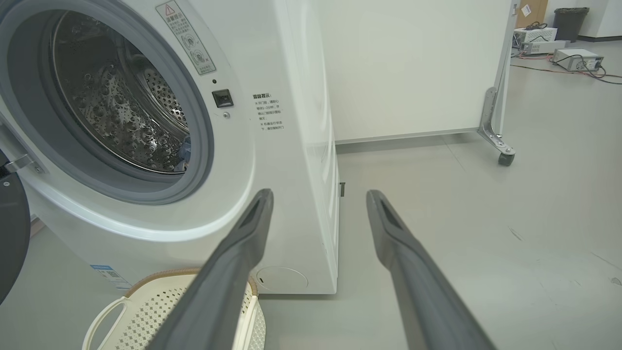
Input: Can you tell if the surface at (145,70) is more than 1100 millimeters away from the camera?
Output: nope
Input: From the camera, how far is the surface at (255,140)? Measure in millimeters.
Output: 300 millimeters
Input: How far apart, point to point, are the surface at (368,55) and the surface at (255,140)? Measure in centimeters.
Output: 63.9 centimeters
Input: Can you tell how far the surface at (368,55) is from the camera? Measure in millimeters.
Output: 771 millimeters
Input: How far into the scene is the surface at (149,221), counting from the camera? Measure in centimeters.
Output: 44.0 centimeters
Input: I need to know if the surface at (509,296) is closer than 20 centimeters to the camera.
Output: nope
